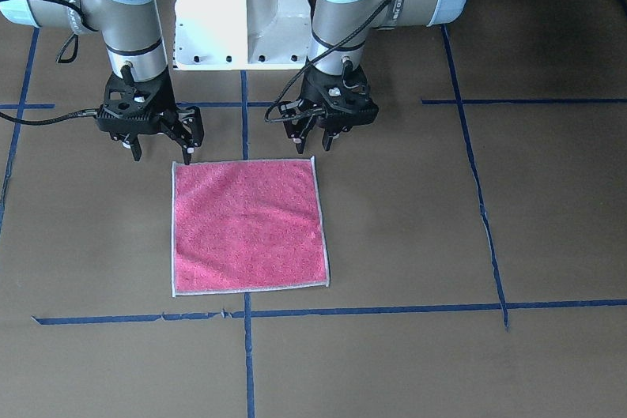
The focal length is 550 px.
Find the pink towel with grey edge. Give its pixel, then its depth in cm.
(239, 225), 88.8 cm
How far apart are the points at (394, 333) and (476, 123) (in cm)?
44.0
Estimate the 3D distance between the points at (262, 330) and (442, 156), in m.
0.450
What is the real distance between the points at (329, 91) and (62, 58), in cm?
55.1
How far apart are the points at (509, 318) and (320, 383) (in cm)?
31.5
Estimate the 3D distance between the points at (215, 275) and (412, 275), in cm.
31.3
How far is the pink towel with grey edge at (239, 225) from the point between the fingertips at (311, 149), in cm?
18.0
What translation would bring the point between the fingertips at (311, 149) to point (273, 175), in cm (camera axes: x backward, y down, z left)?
-0.5, 4.2, 6.4
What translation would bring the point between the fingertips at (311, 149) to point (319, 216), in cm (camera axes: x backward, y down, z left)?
1.7, 11.5, -1.2
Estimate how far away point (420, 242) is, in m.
0.896
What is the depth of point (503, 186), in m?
0.952
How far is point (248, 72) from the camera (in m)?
1.026
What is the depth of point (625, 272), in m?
0.890
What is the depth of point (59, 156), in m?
0.930
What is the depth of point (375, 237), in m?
0.896
